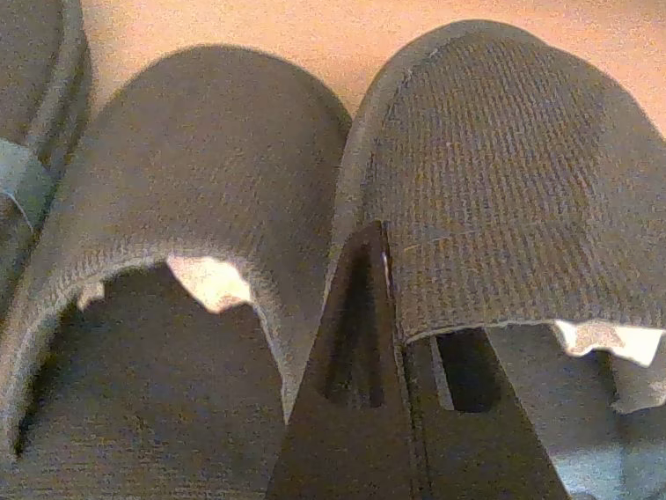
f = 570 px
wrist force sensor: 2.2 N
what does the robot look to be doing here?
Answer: Probably picking up or arranging slippers
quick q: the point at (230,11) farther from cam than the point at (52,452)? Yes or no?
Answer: yes
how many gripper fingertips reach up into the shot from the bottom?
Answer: Two
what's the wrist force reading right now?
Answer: 2.2 N
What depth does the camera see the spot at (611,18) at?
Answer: roughly 36.6 centimetres
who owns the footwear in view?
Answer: Can't tell from the photo
